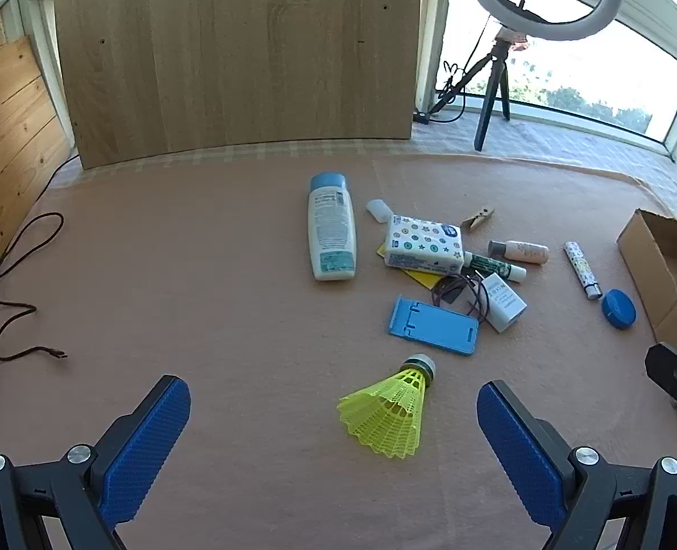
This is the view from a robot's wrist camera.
### Could you figure out which of the yellow shuttlecock @ column 387, row 413 and the blue cap @ column 619, row 309 is farther away?
The blue cap

### Guess how far the wooden board @ column 241, row 20 is from the lens. Answer in inches. Round it.
15 inches

### What's the depth of the surface at column 254, row 547 in this frame? Answer in inches. Round it.
7 inches

### Tell me how far into the scene the patterned tissue pack @ column 424, row 243 sits, measured from the camera. Answer in inches. Round it.
13 inches

### How long would a straight line from the yellow shuttlecock @ column 387, row 413 to the blue cap @ column 619, row 309 be? Answer in inches. Round it.
12 inches

### Kindly provide the distance between the blue phone stand @ column 432, row 325 and the wooden board @ column 241, row 20. Answer in inches. Round it.
18 inches

### Checking: how far is the blue phone stand @ column 432, row 325 from my camera right now? Answer in inches. Round it.
12 inches

### How far does the surface at column 415, row 397 sit from the patterned tissue pack @ column 424, row 243? Answer in inches. Round it.
6 inches

